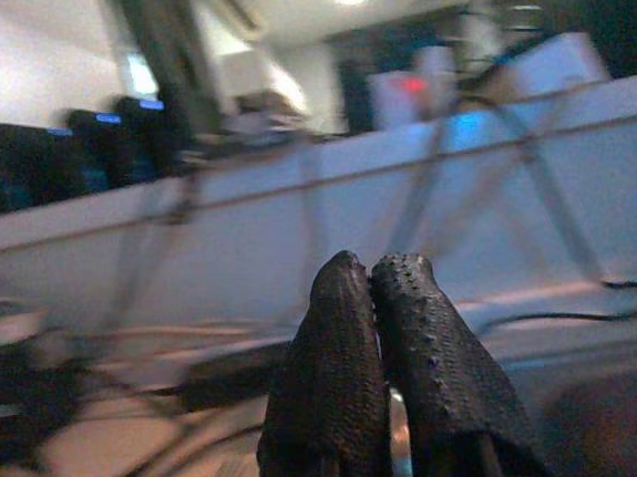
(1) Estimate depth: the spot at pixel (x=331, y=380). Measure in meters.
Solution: It's roughly 0.062 m from the lens.
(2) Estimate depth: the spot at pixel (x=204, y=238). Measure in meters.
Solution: 0.482 m or so.
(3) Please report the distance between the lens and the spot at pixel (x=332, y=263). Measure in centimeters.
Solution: I'd estimate 9.3 cm.
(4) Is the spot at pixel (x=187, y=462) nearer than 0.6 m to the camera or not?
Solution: Yes
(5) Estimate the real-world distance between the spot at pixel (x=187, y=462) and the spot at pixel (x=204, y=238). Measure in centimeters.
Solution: Best guess: 21.7 cm.
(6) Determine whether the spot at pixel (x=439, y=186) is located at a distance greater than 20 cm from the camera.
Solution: Yes
